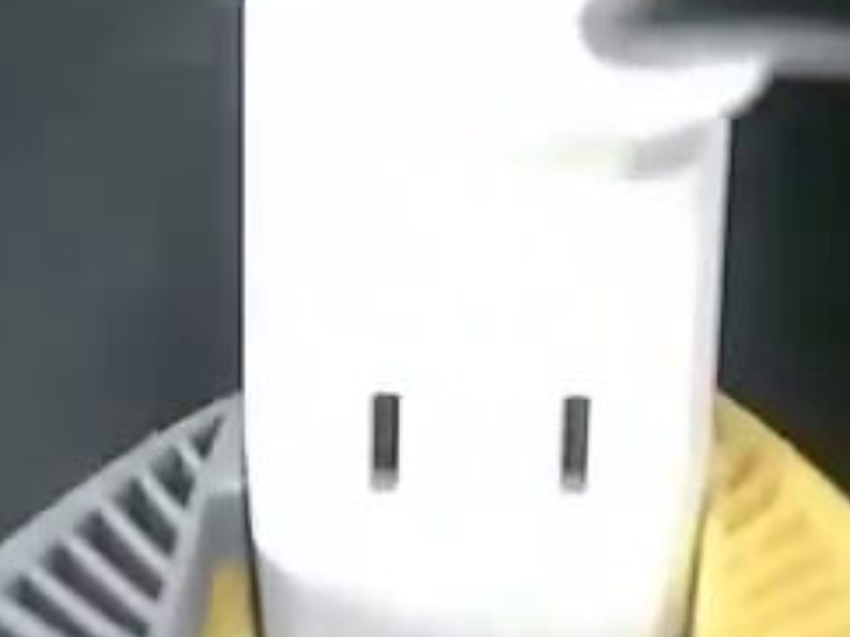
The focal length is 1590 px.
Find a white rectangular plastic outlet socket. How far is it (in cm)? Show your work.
Location: (473, 232)
Edges: (243, 320), (715, 320)
Size in the image = 715 − 243 = 472 px
Real size ≈ 3.3 cm
Depth = focal length × real size / size in the image = 1590 × 3.3 / 472 = 11.1 cm
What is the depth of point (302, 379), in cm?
11.1
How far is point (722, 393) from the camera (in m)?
0.125
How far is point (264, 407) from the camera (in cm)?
11.3
